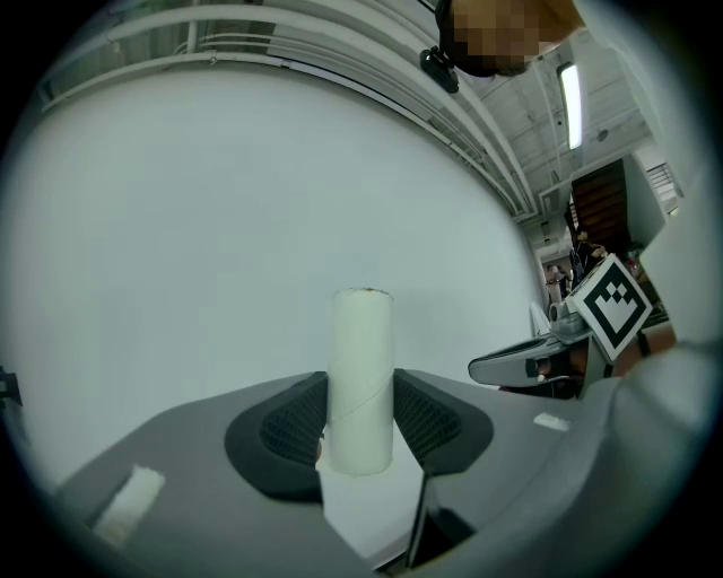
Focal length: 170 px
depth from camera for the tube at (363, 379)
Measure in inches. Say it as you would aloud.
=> four inches
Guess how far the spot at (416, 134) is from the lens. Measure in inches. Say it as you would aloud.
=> thirty-seven inches
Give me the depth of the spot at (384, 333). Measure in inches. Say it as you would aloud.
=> four inches
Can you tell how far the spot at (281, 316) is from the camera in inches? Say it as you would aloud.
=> thirteen inches
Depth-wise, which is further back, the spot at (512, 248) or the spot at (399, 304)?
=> the spot at (512, 248)
